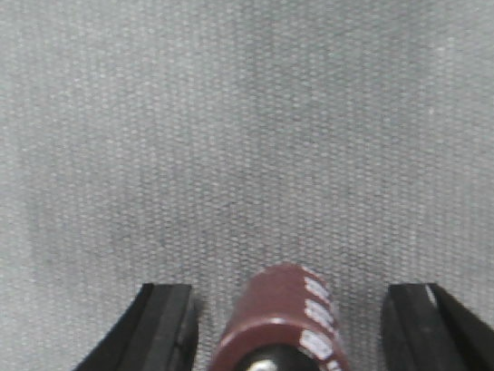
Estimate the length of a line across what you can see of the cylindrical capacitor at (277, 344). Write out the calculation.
Real size ≈ 2.3 cm
Opposite edges: (218, 344), (341, 344)
Size in the image = 341 − 218 = 123 px
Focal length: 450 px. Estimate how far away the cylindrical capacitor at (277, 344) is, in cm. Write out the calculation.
Depth = focal length × real size ÷ size in the image = 450 × 2.3 ÷ 123 = 8.4 cm
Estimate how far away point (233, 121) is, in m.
0.11
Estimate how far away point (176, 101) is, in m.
0.11
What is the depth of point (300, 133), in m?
0.12
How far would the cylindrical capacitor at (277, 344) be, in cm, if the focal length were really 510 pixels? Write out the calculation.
Depth = focal length × real size ÷ size in the image = 510 × 2.3 ÷ 123 = 9.5 cm
